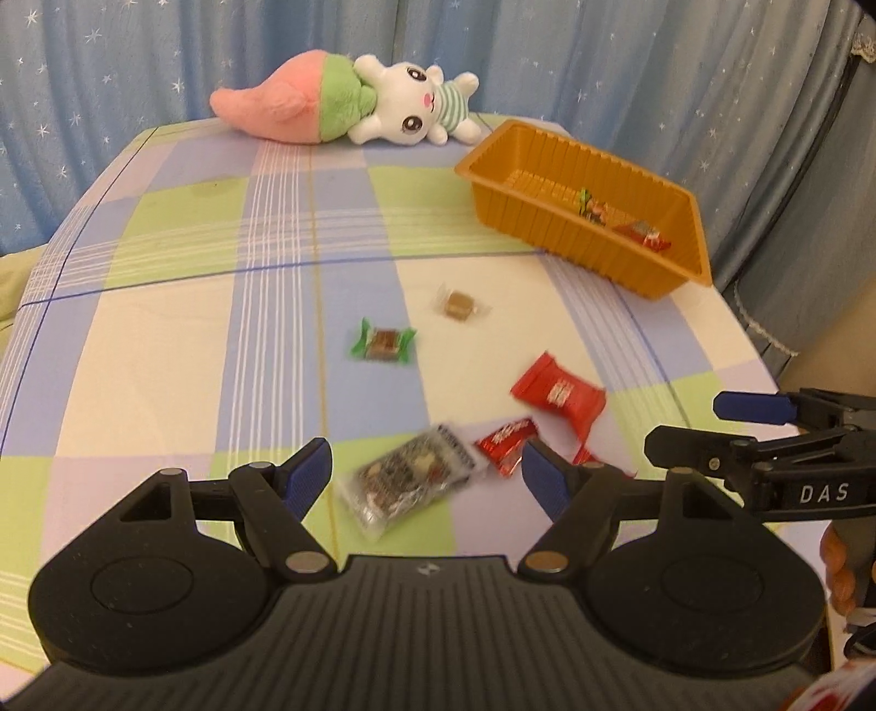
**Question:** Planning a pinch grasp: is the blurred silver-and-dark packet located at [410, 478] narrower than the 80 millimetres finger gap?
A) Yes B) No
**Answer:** A

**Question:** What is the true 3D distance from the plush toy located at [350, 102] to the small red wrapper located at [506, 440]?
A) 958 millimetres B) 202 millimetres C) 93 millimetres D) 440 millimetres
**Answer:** D

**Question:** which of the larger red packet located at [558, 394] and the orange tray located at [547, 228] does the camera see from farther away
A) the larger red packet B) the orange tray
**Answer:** B

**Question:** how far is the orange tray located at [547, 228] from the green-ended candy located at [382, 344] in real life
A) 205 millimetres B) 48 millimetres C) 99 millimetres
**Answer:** A

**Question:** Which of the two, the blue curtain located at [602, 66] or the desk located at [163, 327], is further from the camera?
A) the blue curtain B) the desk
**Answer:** A

